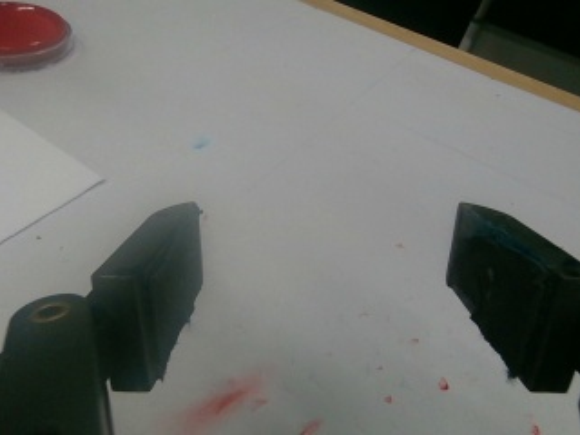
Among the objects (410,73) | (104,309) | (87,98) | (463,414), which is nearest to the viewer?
(104,309)

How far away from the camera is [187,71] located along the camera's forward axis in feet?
0.96

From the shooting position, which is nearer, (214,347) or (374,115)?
(214,347)

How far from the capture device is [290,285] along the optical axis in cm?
17.8

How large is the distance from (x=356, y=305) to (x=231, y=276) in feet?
0.19

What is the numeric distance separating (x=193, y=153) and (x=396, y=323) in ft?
0.48

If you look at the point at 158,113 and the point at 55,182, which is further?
the point at 158,113

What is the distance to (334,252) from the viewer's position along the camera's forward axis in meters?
0.20

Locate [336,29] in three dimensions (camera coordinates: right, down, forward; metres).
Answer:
(0.046, -0.187, 0.390)

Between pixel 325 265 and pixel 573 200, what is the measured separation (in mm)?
191

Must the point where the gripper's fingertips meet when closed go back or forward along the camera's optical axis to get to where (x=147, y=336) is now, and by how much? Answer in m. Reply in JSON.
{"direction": "back", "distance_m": 0.042}

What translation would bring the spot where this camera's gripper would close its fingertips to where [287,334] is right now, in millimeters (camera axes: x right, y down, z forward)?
(-11, 42, 49)

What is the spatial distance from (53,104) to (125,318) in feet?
0.74

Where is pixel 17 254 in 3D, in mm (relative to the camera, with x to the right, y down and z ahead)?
(-116, 16, 168)

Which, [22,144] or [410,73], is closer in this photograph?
[22,144]

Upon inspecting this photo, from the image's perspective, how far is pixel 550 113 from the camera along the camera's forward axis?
1.118 ft

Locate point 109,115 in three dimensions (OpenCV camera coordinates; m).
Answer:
(-0.111, -0.063, 0.243)

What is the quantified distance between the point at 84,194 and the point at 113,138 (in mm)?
47

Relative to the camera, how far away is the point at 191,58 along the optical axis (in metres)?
0.31

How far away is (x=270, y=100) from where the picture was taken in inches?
11.10

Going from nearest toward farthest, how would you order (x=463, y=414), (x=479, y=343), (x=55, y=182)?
(x=463, y=414) < (x=479, y=343) < (x=55, y=182)

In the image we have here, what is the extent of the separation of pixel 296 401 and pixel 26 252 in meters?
0.13

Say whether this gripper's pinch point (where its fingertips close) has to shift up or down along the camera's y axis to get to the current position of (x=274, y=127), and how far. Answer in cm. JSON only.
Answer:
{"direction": "up", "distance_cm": 6.5}

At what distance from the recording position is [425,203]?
0.23m

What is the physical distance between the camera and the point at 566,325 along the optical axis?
0.222 ft

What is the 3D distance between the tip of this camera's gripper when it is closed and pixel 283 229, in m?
0.09

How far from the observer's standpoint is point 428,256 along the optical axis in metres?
0.20
